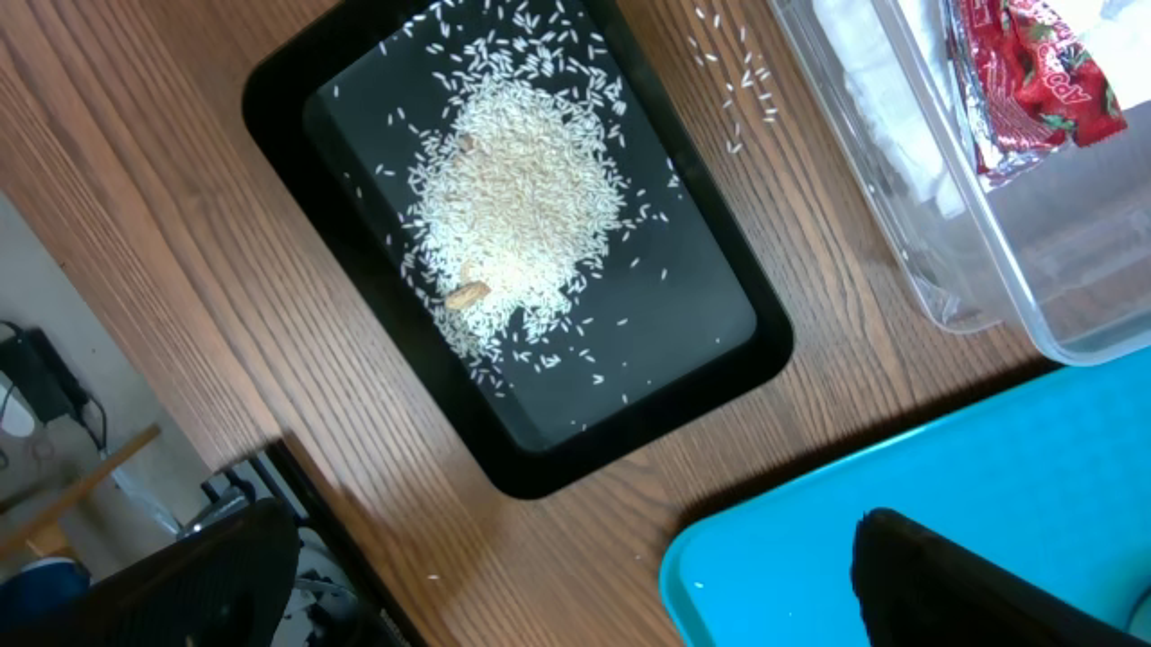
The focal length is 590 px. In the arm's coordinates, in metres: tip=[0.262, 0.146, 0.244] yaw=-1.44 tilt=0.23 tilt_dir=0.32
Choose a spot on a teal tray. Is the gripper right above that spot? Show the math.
Teal tray: at (1020, 475)
Spot straight below the gripper: (596, 284)
Error right in the image ~ 0.262 m
Error up in the image ~ -0.112 m
Image right, in the arm's axes = (cos(yaw), sin(yaw)) = (cos(-1.44), sin(-1.44)) = (0.130, -0.991)
Image up, in the arm's axes = (-sin(yaw), cos(yaw)) = (0.991, 0.130)
Move = error right * image right + error up * image up = 0.262 * (0.130, -0.991) + (-0.112) * (0.991, 0.130) = (-0.077, -0.274) m
Target = tip + move = (0.262, 0.146) + (-0.077, -0.274) = (0.185, -0.128) m
Length of the move = sqrt((-0.077)**2 + (-0.274)**2) = 0.285 m
Lined up (within 0.02 m)? 0.285 >= 0.02, so no
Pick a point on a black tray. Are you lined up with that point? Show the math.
Black tray: at (702, 347)
Spot straight below the gripper: (596, 284)
Error right in the image ~ 0.064 m
Error up in the image ~ -0.037 m
Image right, in the arm's axes = (cos(yaw), sin(yaw)) = (cos(-1.44), sin(-1.44)) = (0.130, -0.991)
Image up, in the arm's axes = (-sin(yaw), cos(yaw)) = (0.991, 0.130)
Move = error right * image right + error up * image up = 0.064 * (0.130, -0.991) + (-0.037) * (0.991, 0.130) = (-0.028, -0.068) m
Target = tip + move = (0.262, 0.146) + (-0.028, -0.068) = (0.234, 0.078) m
Length of the move = sqrt((-0.028)**2 + (-0.068)**2) = 0.074 m
Lined up (within 0.02 m)? 0.074 >= 0.02, so no
